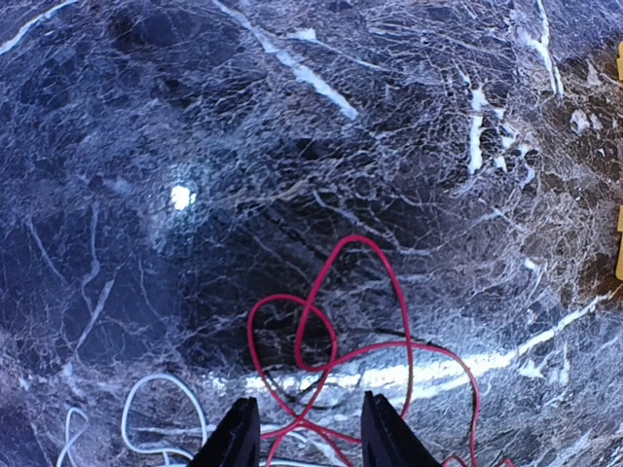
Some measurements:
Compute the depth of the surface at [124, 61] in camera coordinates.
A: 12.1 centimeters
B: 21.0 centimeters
A
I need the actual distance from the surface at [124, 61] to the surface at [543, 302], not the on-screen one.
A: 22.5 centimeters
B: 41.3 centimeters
A
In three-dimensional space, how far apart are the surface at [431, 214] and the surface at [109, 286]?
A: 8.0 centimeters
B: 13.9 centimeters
B
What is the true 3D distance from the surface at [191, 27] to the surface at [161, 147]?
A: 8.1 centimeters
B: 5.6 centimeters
B
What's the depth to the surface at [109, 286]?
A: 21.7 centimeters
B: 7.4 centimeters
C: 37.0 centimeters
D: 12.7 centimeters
D
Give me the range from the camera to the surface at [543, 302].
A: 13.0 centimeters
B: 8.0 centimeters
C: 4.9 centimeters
A
